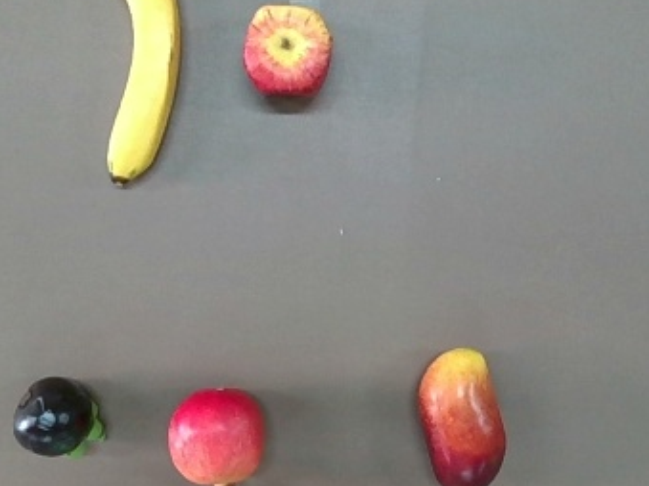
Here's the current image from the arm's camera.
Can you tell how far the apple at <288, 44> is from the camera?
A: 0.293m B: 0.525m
B
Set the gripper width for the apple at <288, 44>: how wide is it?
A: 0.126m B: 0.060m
B
